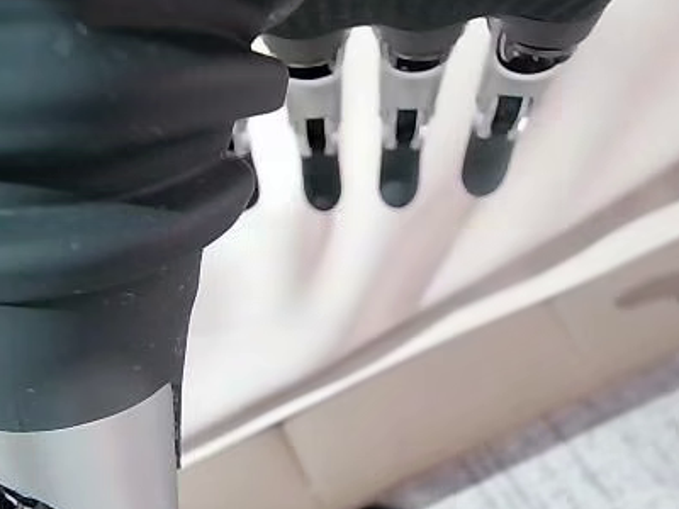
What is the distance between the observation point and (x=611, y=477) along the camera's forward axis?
0.542 meters

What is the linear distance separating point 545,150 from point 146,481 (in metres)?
0.273

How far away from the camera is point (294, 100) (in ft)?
0.440

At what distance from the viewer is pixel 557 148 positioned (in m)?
0.290

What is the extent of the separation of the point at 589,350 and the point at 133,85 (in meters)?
0.388

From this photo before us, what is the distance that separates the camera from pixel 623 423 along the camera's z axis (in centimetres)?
56.4

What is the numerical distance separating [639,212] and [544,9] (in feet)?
1.021

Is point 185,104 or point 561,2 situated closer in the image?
point 185,104

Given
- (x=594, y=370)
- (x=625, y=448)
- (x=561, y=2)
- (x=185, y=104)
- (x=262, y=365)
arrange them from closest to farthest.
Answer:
1. (x=185, y=104)
2. (x=561, y=2)
3. (x=262, y=365)
4. (x=594, y=370)
5. (x=625, y=448)

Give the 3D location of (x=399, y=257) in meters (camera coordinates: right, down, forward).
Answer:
(0.032, 0.002, 0.288)

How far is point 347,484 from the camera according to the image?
14.07 inches

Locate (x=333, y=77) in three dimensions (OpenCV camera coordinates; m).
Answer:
(-0.001, -0.040, 0.132)

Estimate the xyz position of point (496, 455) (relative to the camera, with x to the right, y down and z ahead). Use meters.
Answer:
(0.171, 0.218, 0.562)

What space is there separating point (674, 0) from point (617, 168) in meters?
0.079

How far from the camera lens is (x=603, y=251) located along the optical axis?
1.246 feet

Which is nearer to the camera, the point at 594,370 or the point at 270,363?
the point at 270,363

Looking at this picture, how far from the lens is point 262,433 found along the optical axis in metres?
0.354

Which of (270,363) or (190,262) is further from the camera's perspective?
(270,363)

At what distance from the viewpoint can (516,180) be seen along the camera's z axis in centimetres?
29.3

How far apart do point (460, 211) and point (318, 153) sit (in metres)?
0.156

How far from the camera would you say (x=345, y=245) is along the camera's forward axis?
0.271m

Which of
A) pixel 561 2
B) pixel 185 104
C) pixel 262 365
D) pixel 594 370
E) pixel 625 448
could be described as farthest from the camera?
pixel 625 448

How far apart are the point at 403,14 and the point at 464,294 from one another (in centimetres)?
25.1
